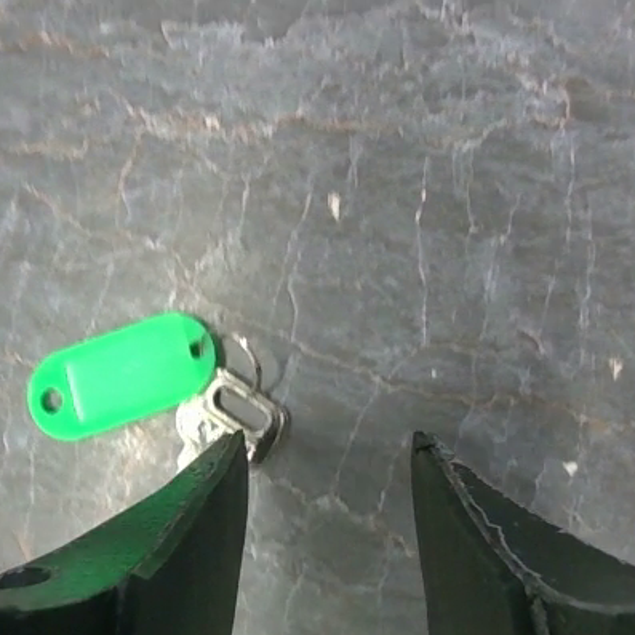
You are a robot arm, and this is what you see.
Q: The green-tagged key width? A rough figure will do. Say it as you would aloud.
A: Two centimetres.
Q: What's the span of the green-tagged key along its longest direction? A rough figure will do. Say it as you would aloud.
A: Five centimetres.
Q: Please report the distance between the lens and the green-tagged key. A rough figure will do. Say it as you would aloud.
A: Sixteen centimetres.
